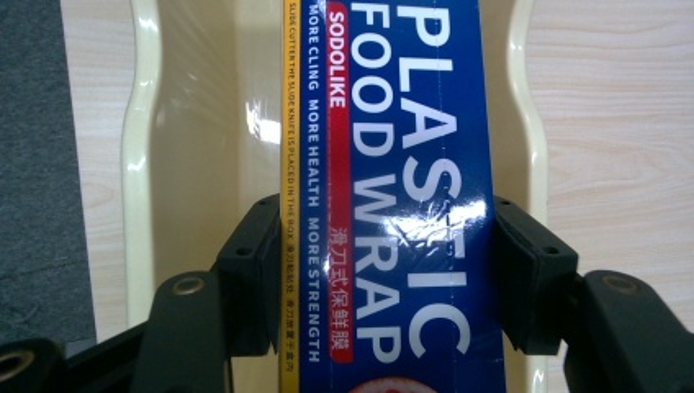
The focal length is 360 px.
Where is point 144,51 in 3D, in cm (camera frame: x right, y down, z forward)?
(-7.8, -5.6, 13.7)

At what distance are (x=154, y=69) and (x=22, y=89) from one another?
104.5 cm

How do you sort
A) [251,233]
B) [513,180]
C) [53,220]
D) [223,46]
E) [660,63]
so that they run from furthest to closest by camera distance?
1. [53,220]
2. [660,63]
3. [223,46]
4. [513,180]
5. [251,233]

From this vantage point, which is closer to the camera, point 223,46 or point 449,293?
point 449,293

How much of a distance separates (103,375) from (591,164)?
1.263 feet

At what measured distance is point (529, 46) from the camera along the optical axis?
0.311 metres

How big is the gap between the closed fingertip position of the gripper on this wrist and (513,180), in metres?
0.081

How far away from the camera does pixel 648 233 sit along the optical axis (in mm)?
341

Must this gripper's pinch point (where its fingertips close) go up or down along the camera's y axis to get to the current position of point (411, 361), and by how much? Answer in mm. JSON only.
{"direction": "down", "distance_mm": 32}

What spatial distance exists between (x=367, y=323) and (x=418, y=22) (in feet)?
0.262

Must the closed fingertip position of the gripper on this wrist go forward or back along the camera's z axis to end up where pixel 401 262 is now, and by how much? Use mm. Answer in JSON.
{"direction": "back", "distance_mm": 27}

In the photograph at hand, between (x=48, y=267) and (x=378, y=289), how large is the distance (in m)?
1.119

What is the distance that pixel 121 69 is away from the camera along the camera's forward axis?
0.864 ft

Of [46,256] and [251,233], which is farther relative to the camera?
[46,256]

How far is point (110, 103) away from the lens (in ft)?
0.866

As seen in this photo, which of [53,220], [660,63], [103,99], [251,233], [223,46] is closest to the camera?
[251,233]

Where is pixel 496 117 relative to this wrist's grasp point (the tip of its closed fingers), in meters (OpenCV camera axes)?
(0.062, -0.045, 0.058)

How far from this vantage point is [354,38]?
0.307 ft

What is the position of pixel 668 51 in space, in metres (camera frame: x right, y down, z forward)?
(0.306, -0.137, 0.334)

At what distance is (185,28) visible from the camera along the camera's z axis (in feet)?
0.550

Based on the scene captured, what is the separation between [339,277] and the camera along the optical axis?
3.31 inches

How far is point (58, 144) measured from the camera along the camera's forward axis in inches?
34.65

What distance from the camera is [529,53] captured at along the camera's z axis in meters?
0.312

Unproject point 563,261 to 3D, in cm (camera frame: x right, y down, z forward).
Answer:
(4.4, 1.3, 7.1)

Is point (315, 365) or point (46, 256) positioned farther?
point (46, 256)

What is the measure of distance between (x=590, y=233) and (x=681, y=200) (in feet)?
0.343

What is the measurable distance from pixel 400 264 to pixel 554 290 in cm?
3.3
